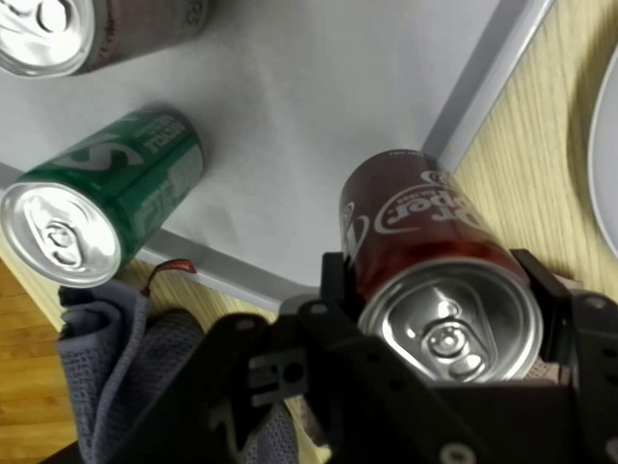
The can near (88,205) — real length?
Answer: close to 0.110 m
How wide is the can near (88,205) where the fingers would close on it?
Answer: Somewhere near 0.052 m.
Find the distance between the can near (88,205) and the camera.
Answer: I'd say 0.193 m.
